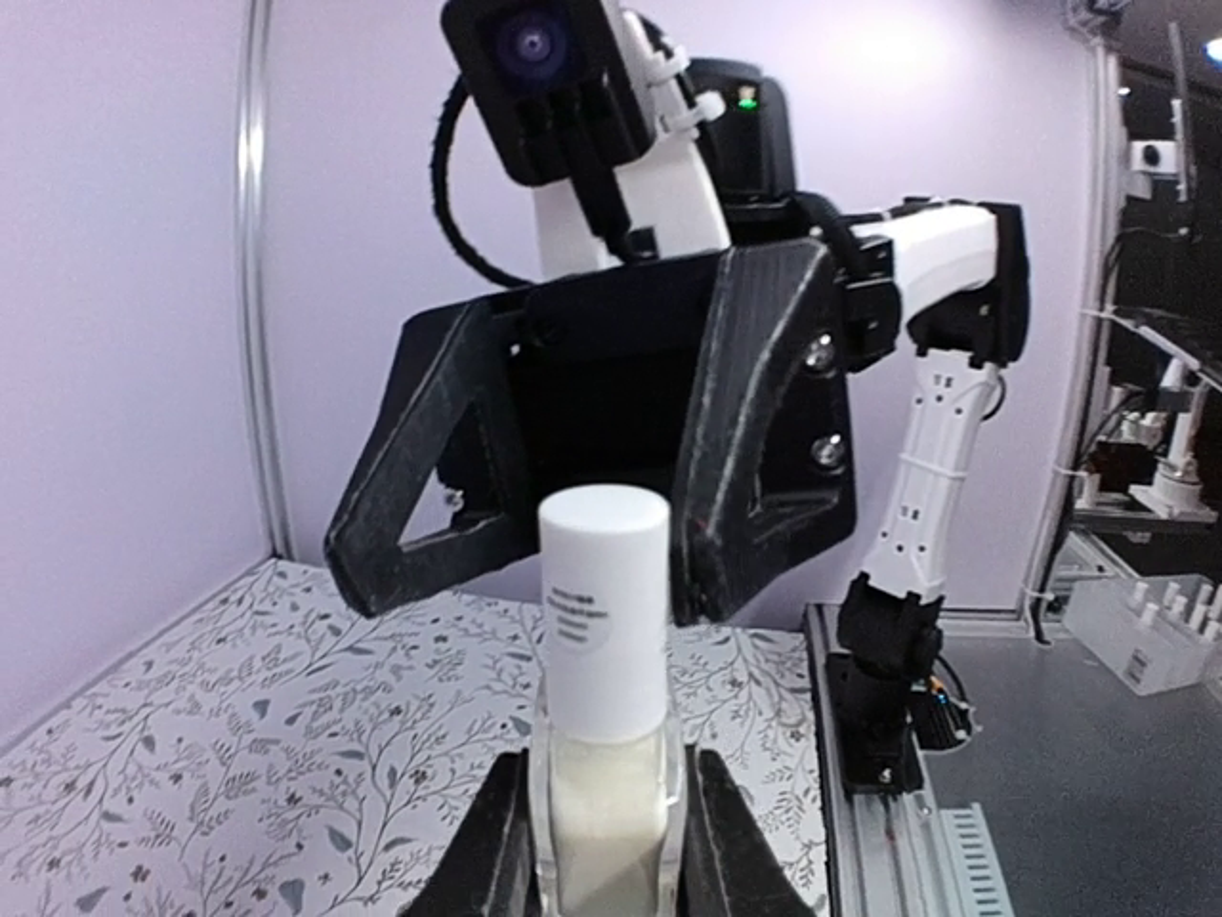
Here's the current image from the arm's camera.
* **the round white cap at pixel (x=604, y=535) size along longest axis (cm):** 3.2
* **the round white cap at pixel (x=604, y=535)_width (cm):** 1.4
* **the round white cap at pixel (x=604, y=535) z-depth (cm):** 7.0
